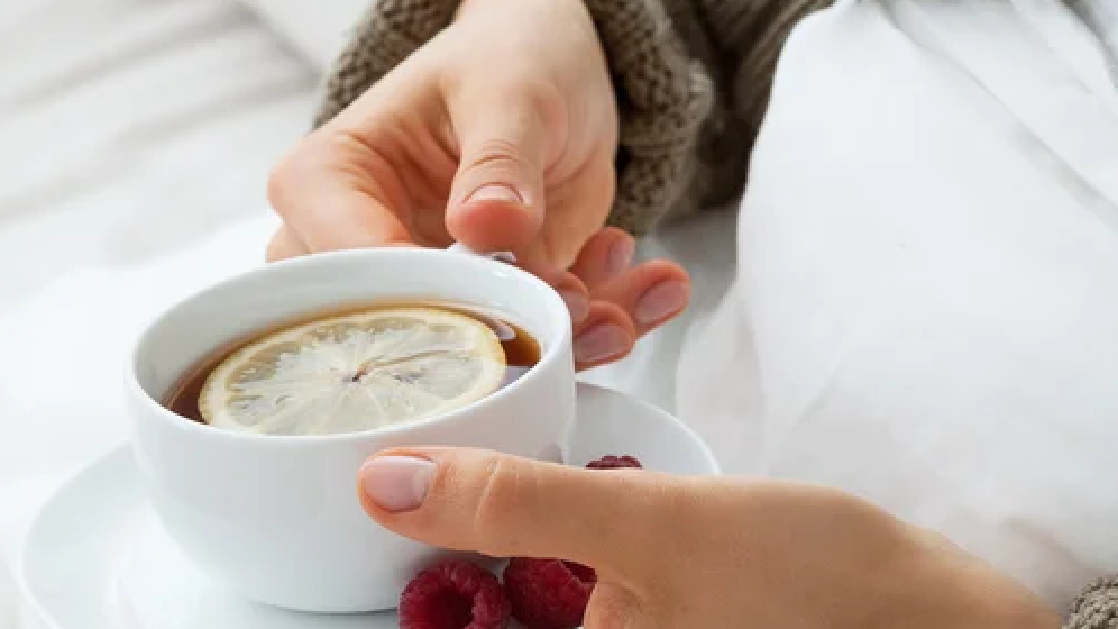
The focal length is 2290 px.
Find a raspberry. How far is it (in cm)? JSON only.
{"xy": [452, 614], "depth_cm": 46.9}
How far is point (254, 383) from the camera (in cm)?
48.9
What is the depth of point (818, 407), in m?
0.577
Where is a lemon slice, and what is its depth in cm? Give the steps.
Pixel: (355, 374)
Edge pixels: (198, 398), (503, 351)
Size in pixels = √((503 − 198)² + (398 − 351)²) = 309 px
Actual size ≈ 6.5 cm
Depth = focal length × actual size / size in pixels = 2290 × 6.5 / 309 = 48.2 cm
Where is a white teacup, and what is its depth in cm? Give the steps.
Pixel: (313, 479)
Edge pixels: (160, 520), (560, 299)
Size in pixels = √((560 − 160)² + (520 − 299)²) = 457 px
Actual size ≈ 9.4 cm
Depth = focal length × actual size / size in pixels = 2290 × 9.4 / 457 = 47.1 cm
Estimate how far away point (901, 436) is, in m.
0.557
